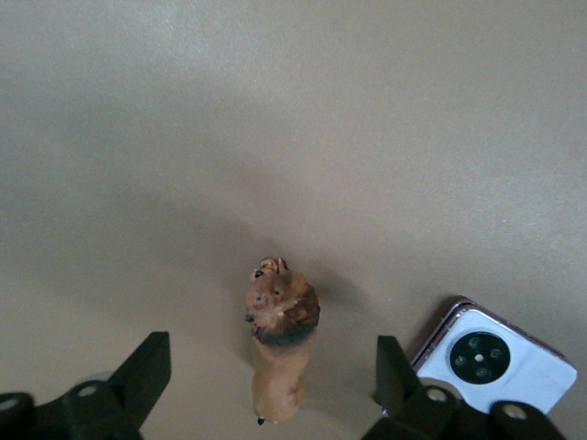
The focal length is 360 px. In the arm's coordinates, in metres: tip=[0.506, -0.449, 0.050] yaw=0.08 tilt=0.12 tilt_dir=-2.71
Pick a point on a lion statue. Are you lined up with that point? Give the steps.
Lion statue: at (279, 353)
Spot straight below the gripper: (274, 358)
Error right in the image ≈ 0.003 m
Error up in the image ≈ 0.006 m
Image right, in the arm's axes = (cos(yaw), sin(yaw)) = (cos(0.08), sin(0.08)) = (0.997, 0.080)
Image up, in the arm's axes = (-sin(yaw), cos(yaw)) = (-0.080, 0.997)
Move = error right · image right + error up · image up = 0.003 · (0.997, 0.080) + 0.006 · (-0.080, 0.997) = (0.003, 0.006) m
New position = tip + move = (0.506, -0.449) + (0.003, 0.006) = (0.509, -0.443) m
Length of the move = √(0.003² + 0.006²) = 0.007 m
Lined up (within 0.02 m)? 0.007 < 0.02, so yes
